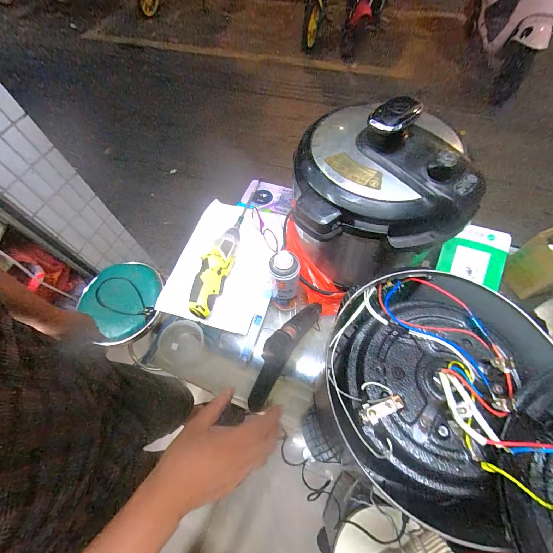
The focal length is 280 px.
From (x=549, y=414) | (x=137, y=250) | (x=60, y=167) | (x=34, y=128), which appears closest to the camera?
(x=549, y=414)

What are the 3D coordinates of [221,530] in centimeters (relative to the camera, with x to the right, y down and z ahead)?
(-24.1, 111.9, 122.2)

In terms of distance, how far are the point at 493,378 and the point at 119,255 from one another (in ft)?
4.48

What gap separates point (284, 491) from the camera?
1.25 meters

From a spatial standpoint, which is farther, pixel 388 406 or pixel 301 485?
pixel 301 485

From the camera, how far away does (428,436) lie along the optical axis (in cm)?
28.1

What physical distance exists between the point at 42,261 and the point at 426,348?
4.365 ft

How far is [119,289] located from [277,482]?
1107 millimetres

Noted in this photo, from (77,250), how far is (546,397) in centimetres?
134.2

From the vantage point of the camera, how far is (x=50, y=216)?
96.7 cm

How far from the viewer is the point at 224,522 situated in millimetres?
1242

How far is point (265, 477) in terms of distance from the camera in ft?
4.31

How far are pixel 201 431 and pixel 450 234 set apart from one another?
42.9 centimetres

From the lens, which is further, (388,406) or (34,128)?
(34,128)

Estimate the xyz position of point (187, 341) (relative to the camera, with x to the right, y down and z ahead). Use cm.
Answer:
(-17.0, 12.5, 53.7)

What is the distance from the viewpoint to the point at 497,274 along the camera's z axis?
553 mm

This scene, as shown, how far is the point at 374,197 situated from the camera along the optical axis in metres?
0.37

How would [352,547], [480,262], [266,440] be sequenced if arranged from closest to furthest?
1. [266,440]
2. [480,262]
3. [352,547]

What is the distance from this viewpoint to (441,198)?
14.16 inches

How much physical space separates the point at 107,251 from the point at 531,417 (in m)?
1.38

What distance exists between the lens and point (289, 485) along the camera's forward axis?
1.26 metres

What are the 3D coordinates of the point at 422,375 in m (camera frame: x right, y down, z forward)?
(0.167, 0.113, 0.313)

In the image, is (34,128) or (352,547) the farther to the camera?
(34,128)
